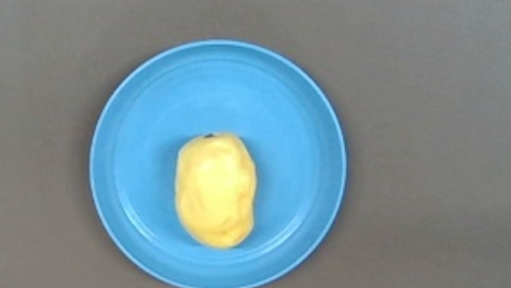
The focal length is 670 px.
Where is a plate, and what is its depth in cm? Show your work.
Location: (215, 86)
Edges: (90, 166), (345, 166)
Apparent size = 345 - 90 = 255 px
Actual size ≈ 20.1 cm
Depth = focal length * actual size / apparent size = 670 * 20.1 / 255 = 52.8 cm
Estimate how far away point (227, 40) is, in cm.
49.4
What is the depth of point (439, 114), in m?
0.519
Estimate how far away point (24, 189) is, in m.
0.550
